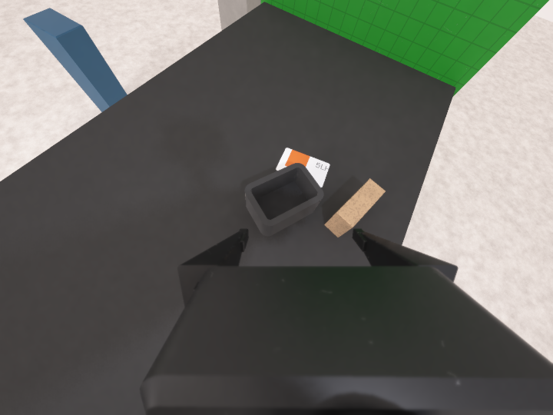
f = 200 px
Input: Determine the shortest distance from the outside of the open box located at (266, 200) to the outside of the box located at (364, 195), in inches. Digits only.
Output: 1.0
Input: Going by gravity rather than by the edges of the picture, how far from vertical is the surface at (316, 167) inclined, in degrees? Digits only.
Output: 90
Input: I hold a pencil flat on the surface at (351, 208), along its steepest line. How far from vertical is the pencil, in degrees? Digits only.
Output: 90
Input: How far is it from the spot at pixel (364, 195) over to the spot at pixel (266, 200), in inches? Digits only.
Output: 5.7
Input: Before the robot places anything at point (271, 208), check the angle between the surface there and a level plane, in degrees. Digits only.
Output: 0
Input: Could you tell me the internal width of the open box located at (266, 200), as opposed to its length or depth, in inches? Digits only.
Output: 2.0
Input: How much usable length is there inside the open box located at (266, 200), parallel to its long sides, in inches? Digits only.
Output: 3.2
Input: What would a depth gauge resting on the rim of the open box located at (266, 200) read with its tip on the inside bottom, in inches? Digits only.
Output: 1.6
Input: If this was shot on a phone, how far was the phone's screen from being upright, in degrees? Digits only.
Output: 66
